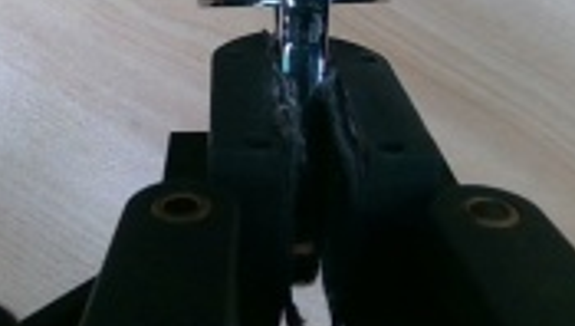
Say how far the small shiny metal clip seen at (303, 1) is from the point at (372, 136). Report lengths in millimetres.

They're about 17 millimetres apart.

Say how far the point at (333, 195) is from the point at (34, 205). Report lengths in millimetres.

They're about 136 millimetres apart.

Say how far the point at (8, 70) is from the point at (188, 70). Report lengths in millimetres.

They're about 50 millimetres apart.

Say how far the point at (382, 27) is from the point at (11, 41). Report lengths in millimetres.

They're about 101 millimetres apart.

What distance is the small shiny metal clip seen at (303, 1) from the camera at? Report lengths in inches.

It's 3.1 inches away.

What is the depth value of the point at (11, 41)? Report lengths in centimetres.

Maybe 18.7 centimetres.

